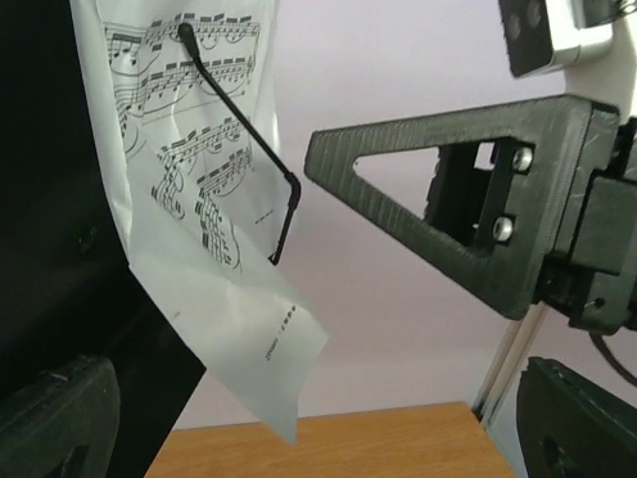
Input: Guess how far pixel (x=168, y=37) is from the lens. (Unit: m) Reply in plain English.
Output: In camera coordinates, pixel (x=168, y=37) has a depth of 0.165 meters.
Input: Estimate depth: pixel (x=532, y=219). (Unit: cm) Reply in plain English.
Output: The distance between the lens and pixel (x=532, y=219) is 14.6 centimeters.
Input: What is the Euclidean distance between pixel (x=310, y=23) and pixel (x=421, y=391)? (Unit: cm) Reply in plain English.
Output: The vector from pixel (x=310, y=23) to pixel (x=421, y=391) has a length of 58.0 centimeters.
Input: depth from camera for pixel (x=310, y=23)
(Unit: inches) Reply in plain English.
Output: The camera is separated from pixel (x=310, y=23) by 18.5 inches.
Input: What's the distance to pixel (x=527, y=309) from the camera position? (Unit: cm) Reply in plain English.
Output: The distance from the camera to pixel (x=527, y=309) is 15.0 centimeters.
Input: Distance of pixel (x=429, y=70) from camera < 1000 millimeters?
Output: Yes
